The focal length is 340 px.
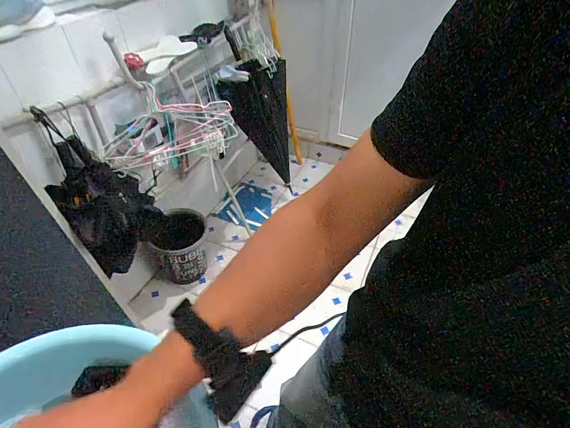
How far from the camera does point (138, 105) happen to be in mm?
1127

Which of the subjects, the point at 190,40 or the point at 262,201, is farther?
the point at 262,201

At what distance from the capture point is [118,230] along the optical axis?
3.812 feet

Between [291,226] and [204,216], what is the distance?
1466mm

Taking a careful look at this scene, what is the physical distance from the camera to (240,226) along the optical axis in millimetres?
1840

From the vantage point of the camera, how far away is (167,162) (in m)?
1.17

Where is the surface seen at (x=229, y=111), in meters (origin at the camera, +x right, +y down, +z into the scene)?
(-0.185, -0.341, 1.145)

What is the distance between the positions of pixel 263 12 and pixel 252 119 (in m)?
0.47

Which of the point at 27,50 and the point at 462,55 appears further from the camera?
the point at 27,50

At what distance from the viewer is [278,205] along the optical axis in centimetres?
200.8

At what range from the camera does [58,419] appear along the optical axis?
245mm

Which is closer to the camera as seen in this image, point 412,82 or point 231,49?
point 412,82

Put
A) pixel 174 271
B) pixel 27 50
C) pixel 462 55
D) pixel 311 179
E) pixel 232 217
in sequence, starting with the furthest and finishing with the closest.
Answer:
1. pixel 311 179
2. pixel 232 217
3. pixel 174 271
4. pixel 27 50
5. pixel 462 55

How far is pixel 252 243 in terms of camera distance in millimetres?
341

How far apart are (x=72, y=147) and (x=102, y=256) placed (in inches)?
13.84

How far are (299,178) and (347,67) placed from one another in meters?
0.67

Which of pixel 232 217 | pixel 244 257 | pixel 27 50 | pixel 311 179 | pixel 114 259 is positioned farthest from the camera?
pixel 311 179

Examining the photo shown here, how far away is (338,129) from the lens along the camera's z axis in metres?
2.07

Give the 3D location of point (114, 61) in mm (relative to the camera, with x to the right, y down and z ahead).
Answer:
(-510, -455, 1028)

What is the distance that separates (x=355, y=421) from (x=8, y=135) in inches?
37.95

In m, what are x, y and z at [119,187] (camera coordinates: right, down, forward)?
(-0.546, -0.086, 1.140)

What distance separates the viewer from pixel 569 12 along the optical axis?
25.7 centimetres

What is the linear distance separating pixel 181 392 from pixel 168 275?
123.4cm
